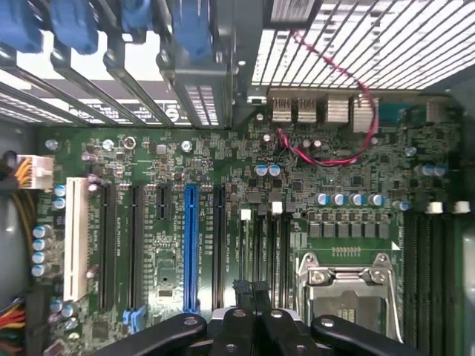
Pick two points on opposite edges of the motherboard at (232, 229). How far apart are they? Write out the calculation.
Physical span ≈ 27.2 cm
Endpoints: (42, 239), (404, 221)
Span in the image = √((404 - 42)² + (239 - 221)²) = 362 px
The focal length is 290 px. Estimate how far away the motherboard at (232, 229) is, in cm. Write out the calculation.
Distance from the camera = focal length × physical span / span in the image = 290 × 27.2 / 362 = 21.8 cm
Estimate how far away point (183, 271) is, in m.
0.213
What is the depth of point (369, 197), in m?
0.221
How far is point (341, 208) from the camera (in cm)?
22.2
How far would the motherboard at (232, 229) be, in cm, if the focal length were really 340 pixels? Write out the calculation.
Distance from the camera = focal length × physical span / span in the image = 340 × 27.2 / 362 = 25.5 cm
